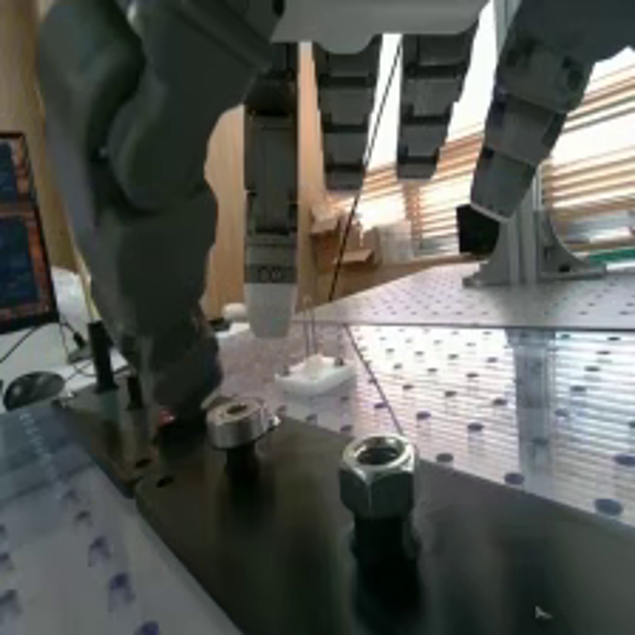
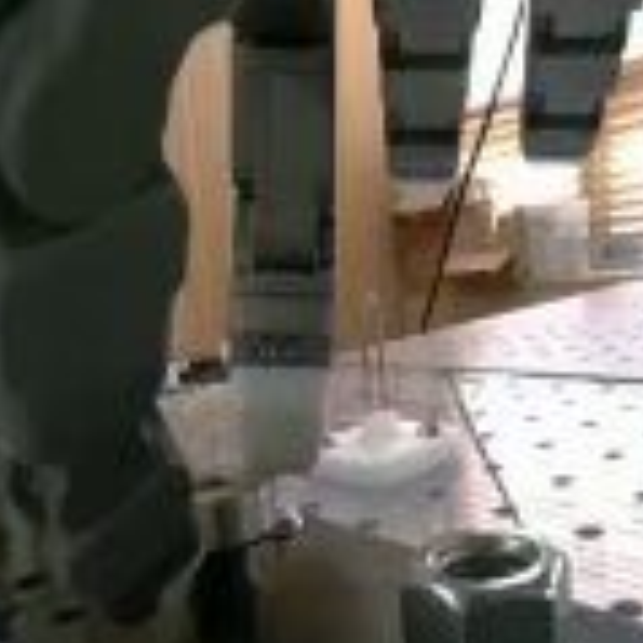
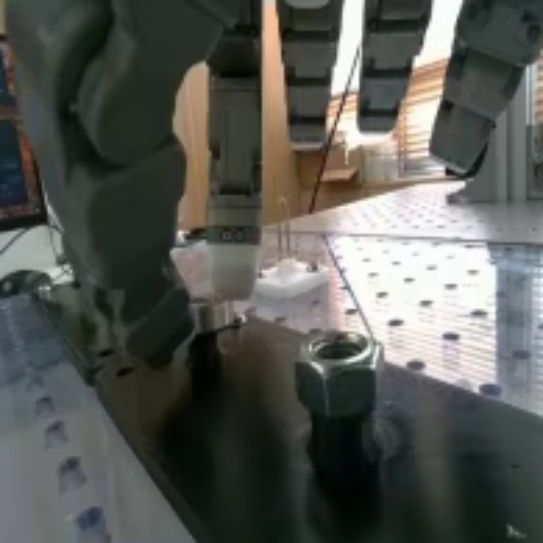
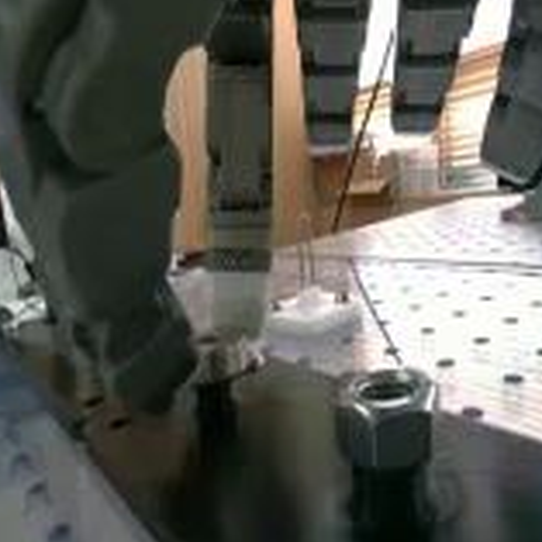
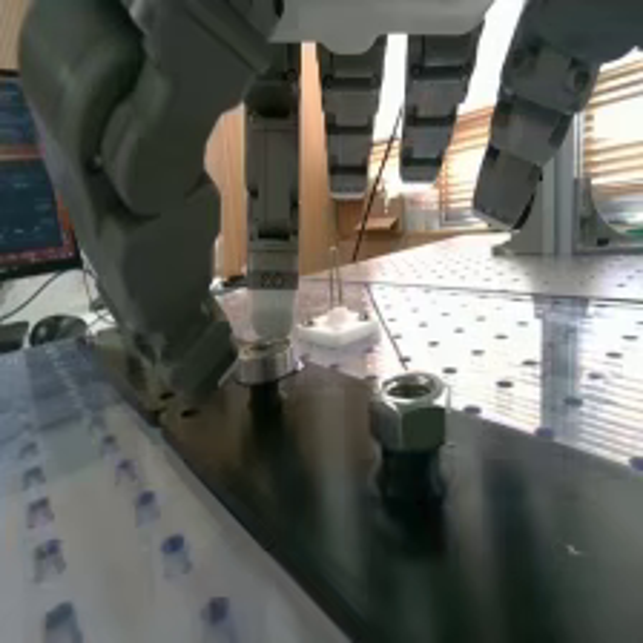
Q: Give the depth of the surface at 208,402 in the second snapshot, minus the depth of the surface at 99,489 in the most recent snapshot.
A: 28.7 cm
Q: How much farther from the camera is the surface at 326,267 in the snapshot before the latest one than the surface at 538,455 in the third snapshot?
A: 29.7 cm
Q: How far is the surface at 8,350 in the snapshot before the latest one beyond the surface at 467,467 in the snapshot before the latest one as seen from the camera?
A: about 17.4 cm
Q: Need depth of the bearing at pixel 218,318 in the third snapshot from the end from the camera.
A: about 13.7 cm
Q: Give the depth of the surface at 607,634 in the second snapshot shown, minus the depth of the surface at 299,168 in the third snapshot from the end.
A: -344.9 cm
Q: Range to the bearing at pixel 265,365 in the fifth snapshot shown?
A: about 14.0 cm
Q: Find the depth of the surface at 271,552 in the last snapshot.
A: about 9.1 cm
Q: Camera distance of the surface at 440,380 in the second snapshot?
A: about 36.2 cm
